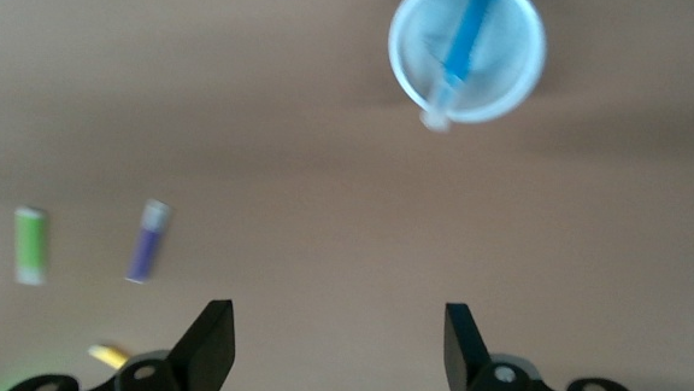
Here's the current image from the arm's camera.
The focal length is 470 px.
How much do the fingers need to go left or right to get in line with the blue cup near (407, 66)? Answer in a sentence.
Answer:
The left-right offset of the blue cup near (407, 66) with respect to the end effector is 0.035 m to the right.
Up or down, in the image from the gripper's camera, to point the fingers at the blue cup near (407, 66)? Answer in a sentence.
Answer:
In the camera picture, the jaws need to travel toward the blue cup near (407, 66) by going up.
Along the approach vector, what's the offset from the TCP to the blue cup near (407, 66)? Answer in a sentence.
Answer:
Measured along the approach axis, the fingertips are short of the blue cup near (407, 66) by 0.159 m.
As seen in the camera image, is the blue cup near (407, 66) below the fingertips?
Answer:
No.
